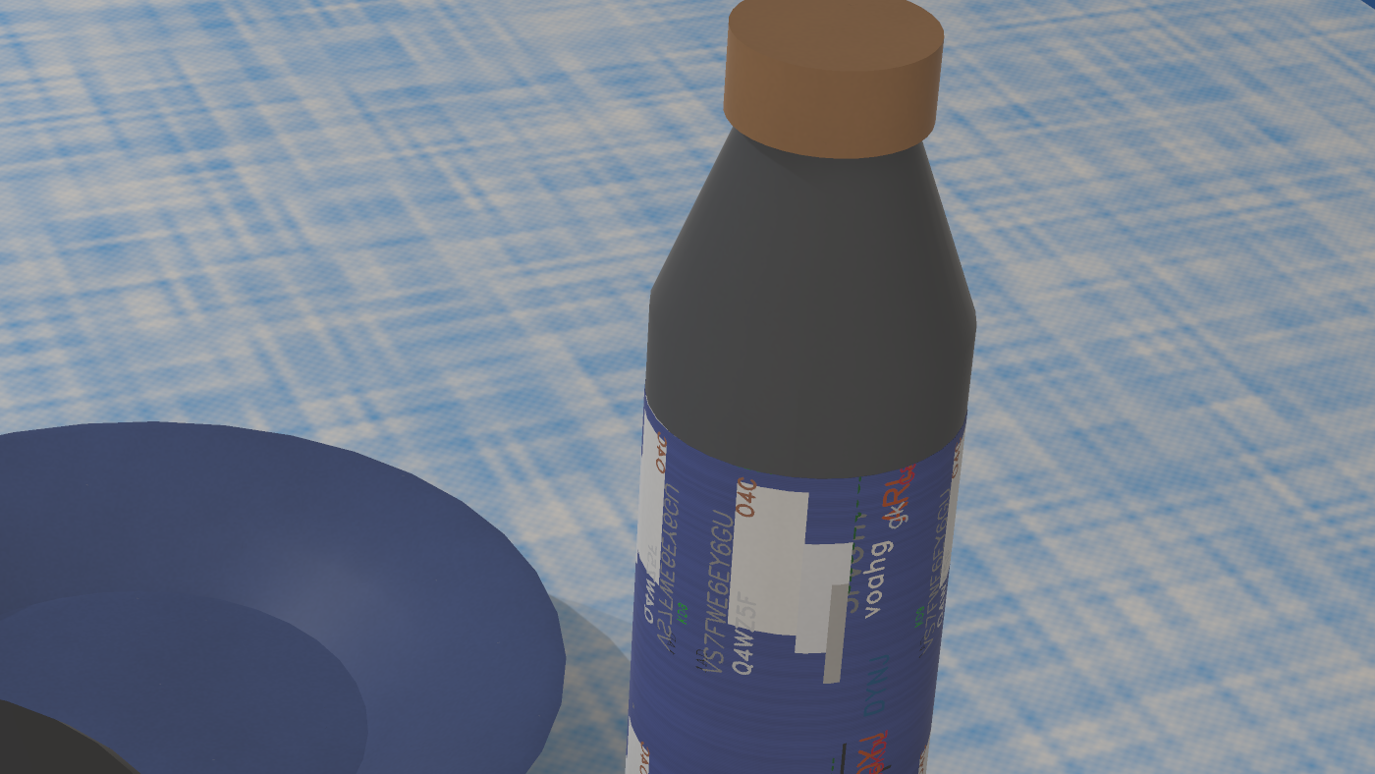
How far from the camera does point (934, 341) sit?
415 mm

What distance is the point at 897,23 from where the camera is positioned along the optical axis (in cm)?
40.9

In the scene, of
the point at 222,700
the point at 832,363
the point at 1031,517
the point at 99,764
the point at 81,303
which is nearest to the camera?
the point at 99,764

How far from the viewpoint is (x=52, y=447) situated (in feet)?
1.777

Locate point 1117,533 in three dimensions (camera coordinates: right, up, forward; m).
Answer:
(0.083, -0.028, 0.569)

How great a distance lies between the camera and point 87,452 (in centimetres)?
54.2

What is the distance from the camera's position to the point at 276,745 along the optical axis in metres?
0.492

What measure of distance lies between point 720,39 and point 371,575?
27.9cm

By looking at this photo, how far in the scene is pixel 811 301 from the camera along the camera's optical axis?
1.335ft

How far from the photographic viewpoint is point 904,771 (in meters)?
0.454

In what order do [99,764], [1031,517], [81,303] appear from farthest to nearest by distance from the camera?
1. [81,303]
2. [1031,517]
3. [99,764]

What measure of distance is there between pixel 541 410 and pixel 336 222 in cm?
9.3

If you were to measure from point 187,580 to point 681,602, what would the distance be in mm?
130

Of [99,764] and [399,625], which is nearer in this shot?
[99,764]

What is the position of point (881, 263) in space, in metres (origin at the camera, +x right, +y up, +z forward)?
(0.027, 0.017, 0.408)

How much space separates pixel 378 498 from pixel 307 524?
0.014 meters

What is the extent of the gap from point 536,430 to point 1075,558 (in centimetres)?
11.1

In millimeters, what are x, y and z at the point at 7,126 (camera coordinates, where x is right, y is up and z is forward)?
(-162, 62, 700)

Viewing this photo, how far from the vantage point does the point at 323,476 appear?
0.539m

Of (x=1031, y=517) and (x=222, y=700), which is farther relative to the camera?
(x=1031, y=517)

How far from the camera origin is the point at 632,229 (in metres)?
0.670

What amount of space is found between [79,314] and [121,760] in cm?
31.0
